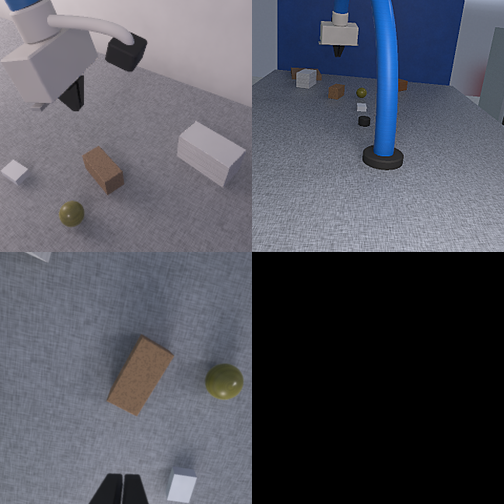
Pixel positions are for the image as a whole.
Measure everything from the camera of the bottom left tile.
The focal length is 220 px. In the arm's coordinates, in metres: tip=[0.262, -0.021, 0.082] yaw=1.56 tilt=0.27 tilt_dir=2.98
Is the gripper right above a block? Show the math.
Block: at (181, 484)
Spot straight below the gripper: (129, 405)
Gap right in the picture: about 0.066 m
Gap up in the picture: about -0.120 m
Picture right, in the arm's axes = (cos(yaw), sin(yaw)) = (cos(1.56), sin(1.56)) = (0.011, 1.000)
Picture up, in the arm's axes = (-sin(yaw), cos(yaw)) = (-1.000, 0.011)
Move = gap right * picture right + gap up * picture up = 0.066 * (0.011, 1.000) + (-0.120) * (-1.000, 0.011) = (0.121, 0.065) m
New position = tip + move = (0.262, -0.021) + (0.121, 0.065) = (0.383, 0.044) m
Length of the move = sqrt(0.121^2 + 0.065^2) = 0.137 m
Lined up (within 0.02 m)? 0.137 >= 0.02, so no
